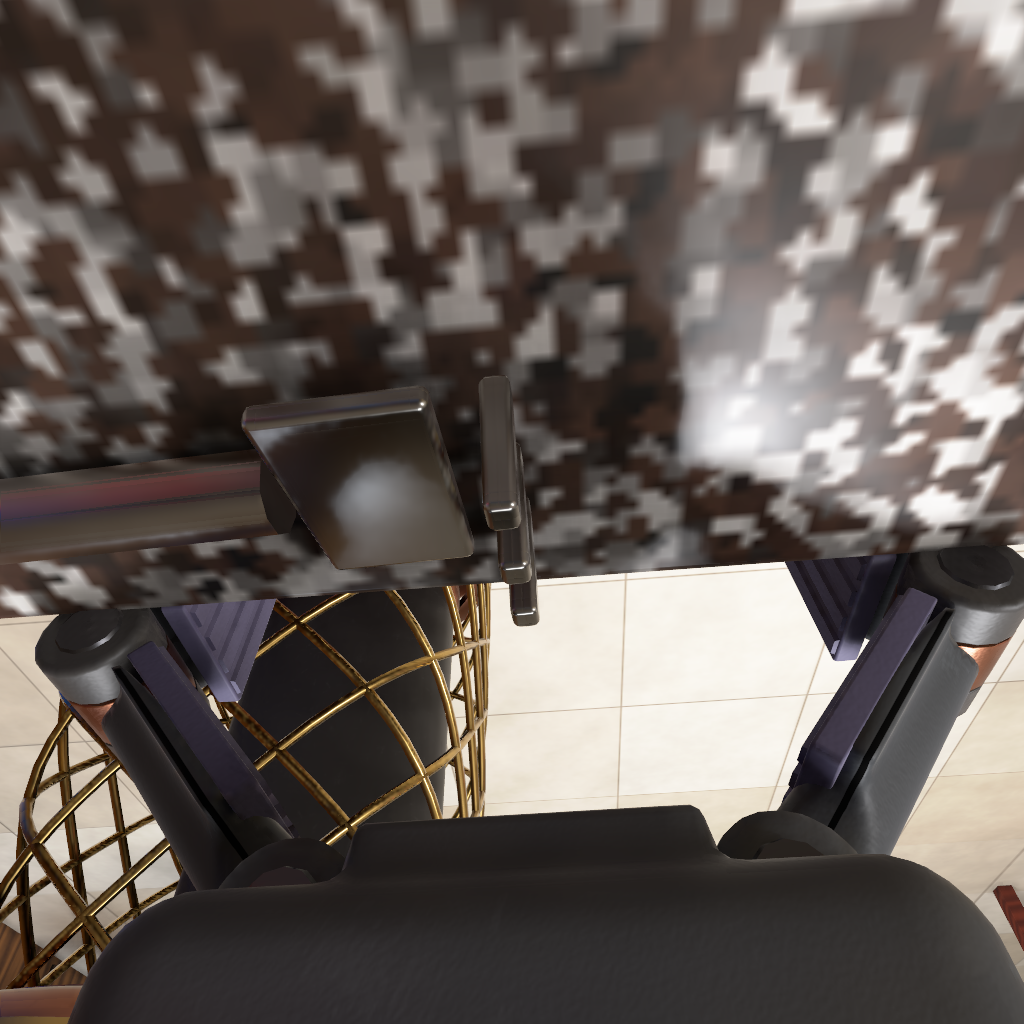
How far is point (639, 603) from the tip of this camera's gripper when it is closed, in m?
1.335

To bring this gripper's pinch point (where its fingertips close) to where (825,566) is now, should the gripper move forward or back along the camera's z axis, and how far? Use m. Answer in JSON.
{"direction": "back", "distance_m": 0.029}

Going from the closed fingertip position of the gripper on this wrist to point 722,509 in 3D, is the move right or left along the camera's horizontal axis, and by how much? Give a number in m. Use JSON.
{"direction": "right", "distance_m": 0.025}

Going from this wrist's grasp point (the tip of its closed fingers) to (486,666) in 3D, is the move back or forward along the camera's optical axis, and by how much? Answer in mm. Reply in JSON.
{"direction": "forward", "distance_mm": 731}

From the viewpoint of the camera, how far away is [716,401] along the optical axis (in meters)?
0.076

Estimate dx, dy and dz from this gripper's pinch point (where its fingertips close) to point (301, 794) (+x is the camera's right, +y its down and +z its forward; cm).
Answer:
(-24.0, 32.9, 63.8)

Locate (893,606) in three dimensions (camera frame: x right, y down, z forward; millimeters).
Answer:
(50, 12, 89)

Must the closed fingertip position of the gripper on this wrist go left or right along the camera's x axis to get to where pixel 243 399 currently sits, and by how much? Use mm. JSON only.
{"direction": "left", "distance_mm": 31}

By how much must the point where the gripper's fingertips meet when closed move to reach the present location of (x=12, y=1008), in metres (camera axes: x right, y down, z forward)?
(-0.285, 0.291, 0.252)

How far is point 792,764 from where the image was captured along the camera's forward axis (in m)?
1.871

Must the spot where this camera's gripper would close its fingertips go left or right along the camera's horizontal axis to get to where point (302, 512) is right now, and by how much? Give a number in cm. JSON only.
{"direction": "left", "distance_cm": 2.4}

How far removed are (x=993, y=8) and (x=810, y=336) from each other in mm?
28

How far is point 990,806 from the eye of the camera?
205.6 centimetres

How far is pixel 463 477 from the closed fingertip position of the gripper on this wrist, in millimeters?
55

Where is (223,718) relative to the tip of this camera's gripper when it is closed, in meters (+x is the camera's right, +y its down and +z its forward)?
(-0.408, 0.300, 0.827)

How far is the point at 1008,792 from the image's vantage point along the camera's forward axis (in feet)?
6.565

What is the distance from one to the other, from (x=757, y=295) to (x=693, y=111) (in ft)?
0.061

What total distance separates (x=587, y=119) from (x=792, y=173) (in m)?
0.019

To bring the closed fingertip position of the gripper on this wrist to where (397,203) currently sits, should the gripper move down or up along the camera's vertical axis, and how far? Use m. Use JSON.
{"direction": "up", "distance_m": 0.019}

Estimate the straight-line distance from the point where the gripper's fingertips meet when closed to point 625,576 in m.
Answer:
1.268
